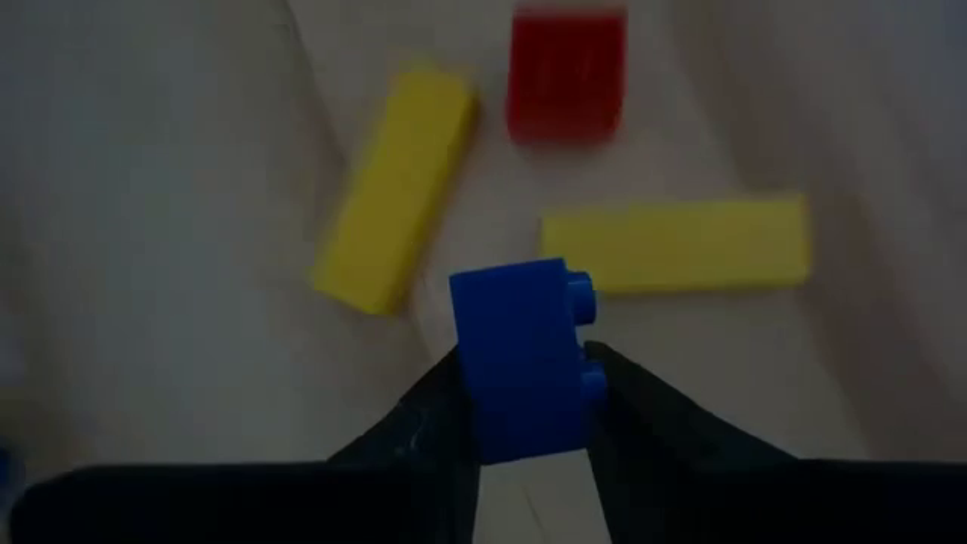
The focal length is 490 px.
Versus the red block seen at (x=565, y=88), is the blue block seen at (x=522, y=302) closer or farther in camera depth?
closer

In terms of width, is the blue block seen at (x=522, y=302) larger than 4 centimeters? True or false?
false

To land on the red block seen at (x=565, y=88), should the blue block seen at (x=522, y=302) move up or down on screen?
up

